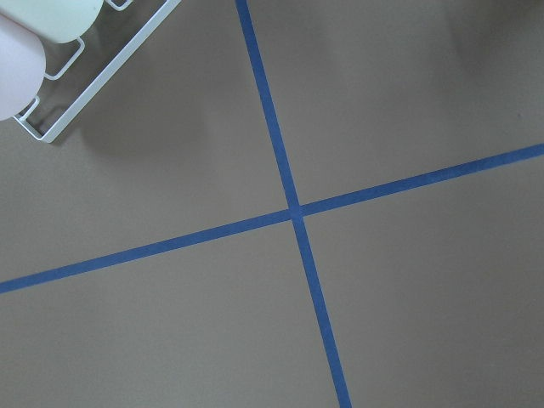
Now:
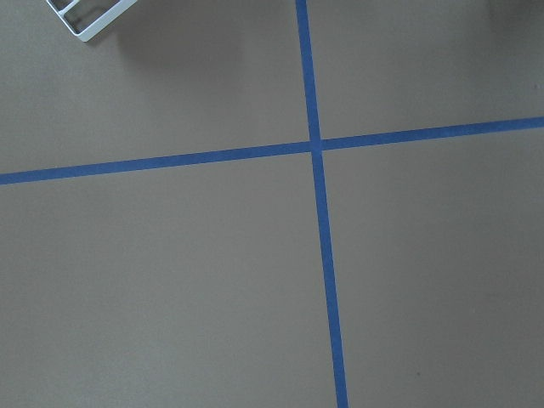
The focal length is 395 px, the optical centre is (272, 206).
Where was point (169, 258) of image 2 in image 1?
[162, 351]
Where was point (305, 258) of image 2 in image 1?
[302, 332]
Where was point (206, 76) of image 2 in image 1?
[174, 159]
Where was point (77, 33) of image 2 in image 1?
[41, 136]
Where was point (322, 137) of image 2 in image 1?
[301, 202]
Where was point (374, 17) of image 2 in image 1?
[335, 72]
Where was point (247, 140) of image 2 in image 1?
[224, 217]
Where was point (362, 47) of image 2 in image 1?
[328, 104]
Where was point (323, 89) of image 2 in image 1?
[294, 153]
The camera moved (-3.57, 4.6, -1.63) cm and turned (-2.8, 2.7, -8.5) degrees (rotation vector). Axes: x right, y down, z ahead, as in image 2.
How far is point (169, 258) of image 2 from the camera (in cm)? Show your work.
In image 1: (162, 351)
Lens distortion: small
Corrected for the turn = (162, 351) rotated by (2.8, -2.7, 8.5) degrees = (125, 312)
Disparity in y = 312 - 258 = 54 px
Pixels from centre = 312 - 206 = 106 px
Depth = (focal length × move down - pixels from centre × move ahead) / disparity = (395 × 4.6 - 106 × (-1.63)) / 54 = (1817 - (-172.78)) / 54 = 1989.78 / 54 = 36.8 cm
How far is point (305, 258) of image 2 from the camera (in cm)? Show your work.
In image 1: (302, 332)
Lens distortion: small
Corrected for the turn = (302, 332) rotated by (2.8, -2.7, 8.5) degrees = (266, 313)
Disparity in y = 313 - 258 = 55 px
Pixels from centre = 313 - 206 = 107 px
Depth = (focal length × move down - pixels from centre × move ahead) / disparity = (395 × 4.6 - 107 × (-1.63)) / 55 = (1817 - (-174.41)) / 55 = 1991.41 / 55 = 36.2 cm
